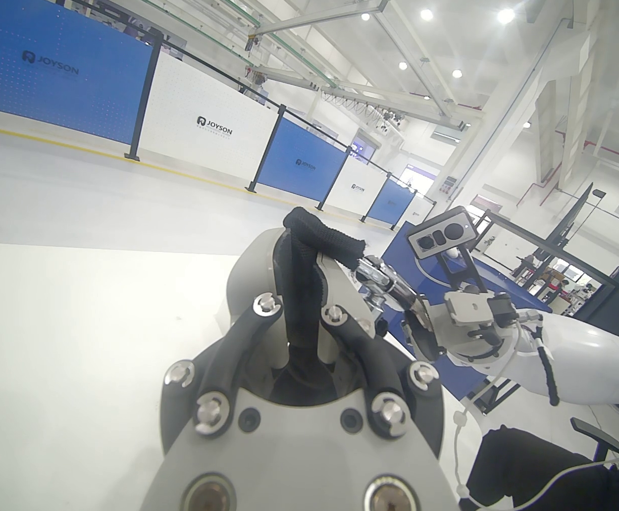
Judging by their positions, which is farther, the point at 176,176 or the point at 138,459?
the point at 176,176

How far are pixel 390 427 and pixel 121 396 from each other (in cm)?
31.4

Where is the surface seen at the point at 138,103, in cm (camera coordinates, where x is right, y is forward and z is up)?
(-175.1, 230.9, 155.9)

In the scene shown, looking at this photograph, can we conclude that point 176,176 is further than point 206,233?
Yes

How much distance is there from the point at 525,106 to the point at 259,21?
5.69m

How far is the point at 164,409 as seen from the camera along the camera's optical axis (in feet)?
0.21

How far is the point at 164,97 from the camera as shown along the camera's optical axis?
243.0 cm

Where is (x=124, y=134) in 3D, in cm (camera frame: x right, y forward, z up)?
(-194.7, 238.8, 128.0)

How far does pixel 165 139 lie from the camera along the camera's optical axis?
104.70 inches

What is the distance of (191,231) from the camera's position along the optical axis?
1922 millimetres

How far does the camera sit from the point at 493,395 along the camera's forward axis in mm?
1591

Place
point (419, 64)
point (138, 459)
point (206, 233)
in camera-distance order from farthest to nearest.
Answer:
point (419, 64) > point (206, 233) > point (138, 459)

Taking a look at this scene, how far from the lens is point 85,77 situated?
6.424 feet

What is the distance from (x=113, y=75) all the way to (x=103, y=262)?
9.346 ft

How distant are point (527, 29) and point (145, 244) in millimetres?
5744

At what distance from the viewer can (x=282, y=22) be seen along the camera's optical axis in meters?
4.71

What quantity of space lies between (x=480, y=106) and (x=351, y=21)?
3.16 m

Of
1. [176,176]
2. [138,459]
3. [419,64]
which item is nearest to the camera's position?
[138,459]

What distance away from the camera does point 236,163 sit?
327.7 cm

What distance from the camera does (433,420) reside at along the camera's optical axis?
0.07 m

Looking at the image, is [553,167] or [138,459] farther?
[553,167]

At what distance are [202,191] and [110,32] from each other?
161.7cm

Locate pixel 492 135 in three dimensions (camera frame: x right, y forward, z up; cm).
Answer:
(322.4, 413.1, 211.6)
